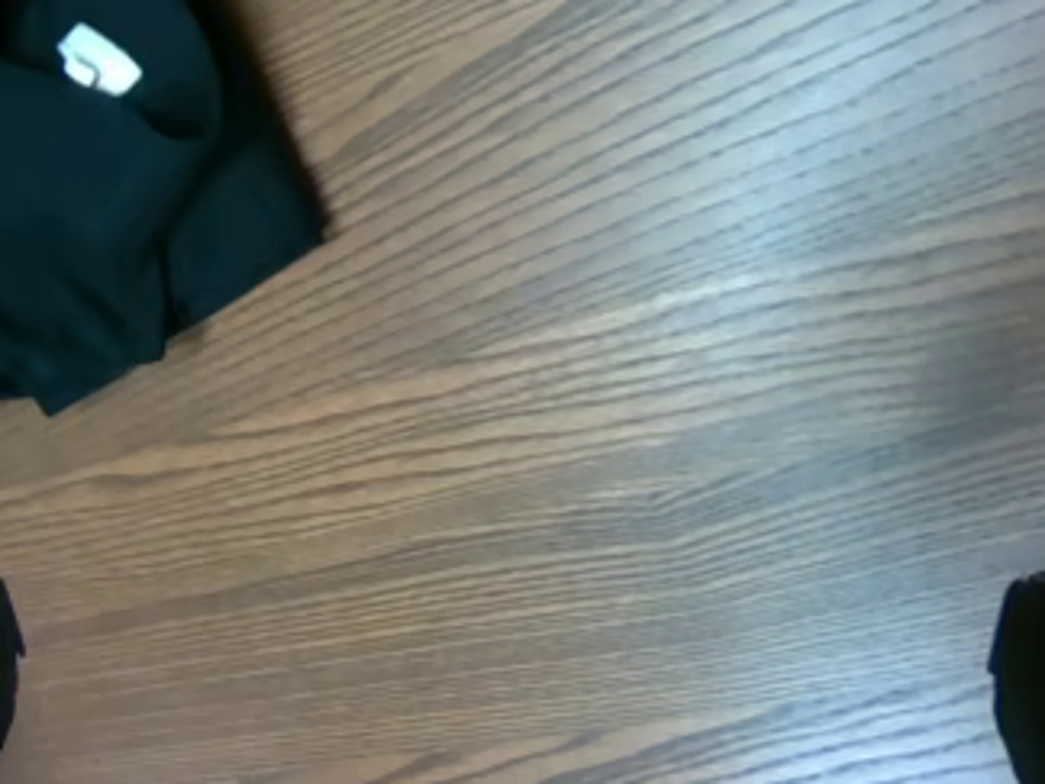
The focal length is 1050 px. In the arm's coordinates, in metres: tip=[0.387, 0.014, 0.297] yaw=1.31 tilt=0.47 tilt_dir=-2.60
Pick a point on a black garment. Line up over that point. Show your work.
Black garment: at (114, 208)
Where the gripper would land: (797, 253)
Offset right in the image: about -0.270 m
Offset up in the image: about 0.012 m
Image right, in the arm's axes = (cos(yaw), sin(yaw)) = (cos(1.31), sin(1.31)) = (0.258, 0.966)
Image up, in the arm's axes = (-sin(yaw), cos(yaw)) = (-0.966, 0.258)
Move = offset right * image right + offset up * image up = -0.270 * (0.258, 0.966) + 0.012 * (-0.966, 0.258) = (-0.081, -0.258) m
Target = tip + move = (0.387, 0.014) + (-0.081, -0.258) = (0.306, -0.244) m
Distance to move = sqrt((-0.081)^2 + (-0.258)^2) = 0.270 m
Lined up to begin with (within 0.02 m)? 0.270 >= 0.02, so no
